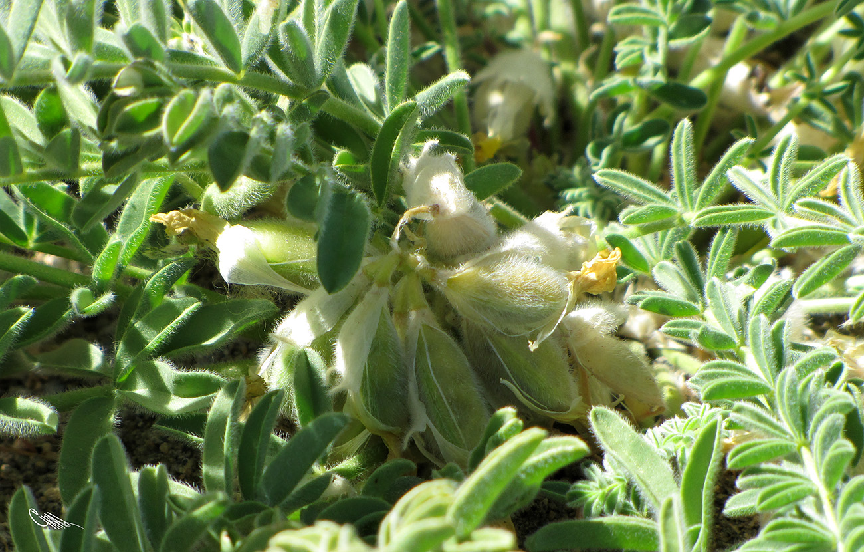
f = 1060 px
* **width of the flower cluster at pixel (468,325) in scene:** 48 mm.
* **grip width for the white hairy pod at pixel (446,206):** 9 mm.
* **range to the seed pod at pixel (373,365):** 142 mm.
